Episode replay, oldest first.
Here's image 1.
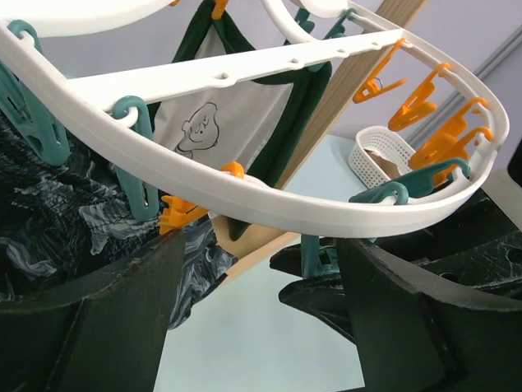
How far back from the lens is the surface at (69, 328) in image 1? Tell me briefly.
About 0.064 m.
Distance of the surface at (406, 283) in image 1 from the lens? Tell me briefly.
About 0.084 m.
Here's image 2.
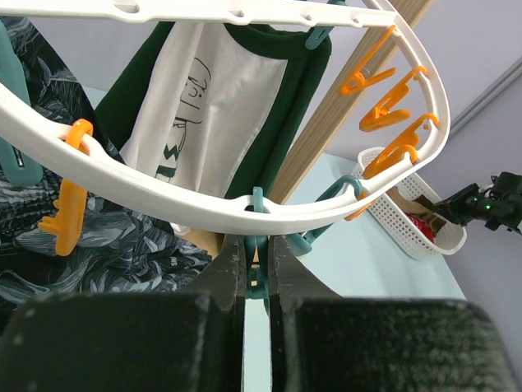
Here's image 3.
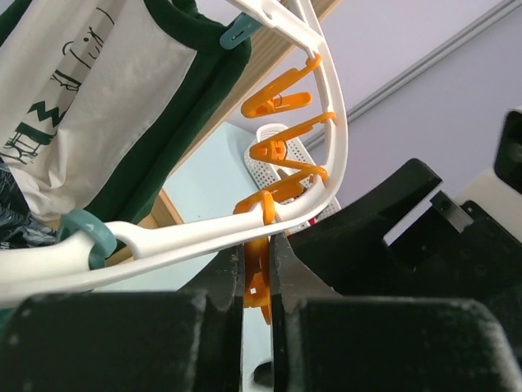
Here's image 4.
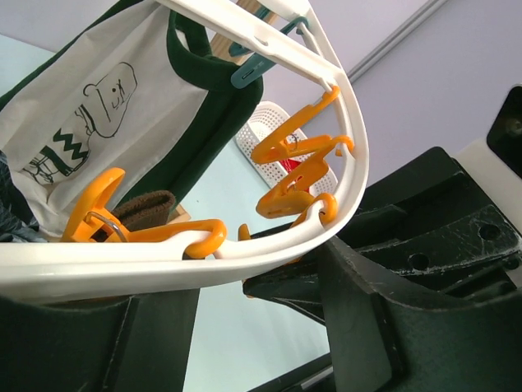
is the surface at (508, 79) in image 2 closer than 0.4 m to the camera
no
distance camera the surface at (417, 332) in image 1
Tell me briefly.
Approximately 0.073 m.
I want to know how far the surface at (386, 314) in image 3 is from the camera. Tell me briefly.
Depth: 0.033 m.
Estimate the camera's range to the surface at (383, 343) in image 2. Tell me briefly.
The camera is 0.031 m from the surface at (383, 343) in image 2.
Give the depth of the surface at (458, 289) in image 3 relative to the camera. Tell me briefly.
0.151 m or so.
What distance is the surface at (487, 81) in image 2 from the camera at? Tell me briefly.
It's about 0.930 m away.
